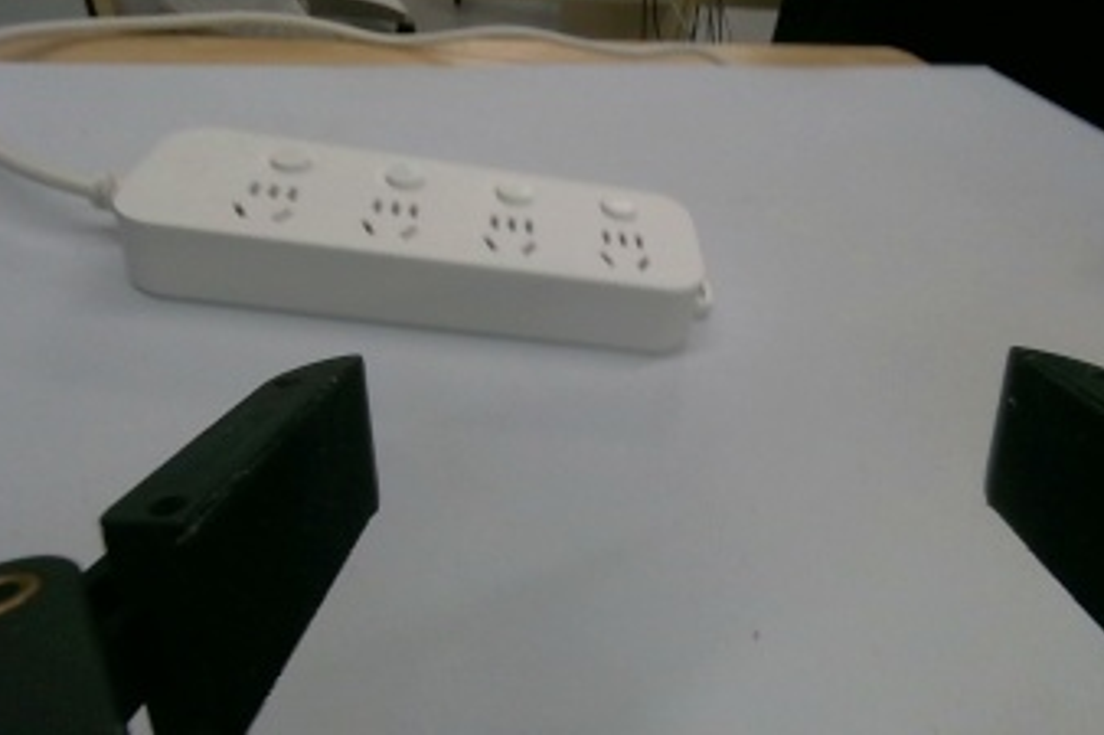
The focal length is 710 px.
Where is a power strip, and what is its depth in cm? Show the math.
Position in the image: (282, 223)
Endpoints: (115, 202), (705, 276)
Apparent span = √((705 − 115)² + (276 − 202)²) = 595 px
True span ≈ 19.9 cm
Depth = focal length × true span ÷ apparent span = 710 × 19.9 ÷ 595 = 23.7 cm
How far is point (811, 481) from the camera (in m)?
0.238
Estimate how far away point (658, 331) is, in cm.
26.5
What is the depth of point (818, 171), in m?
0.429
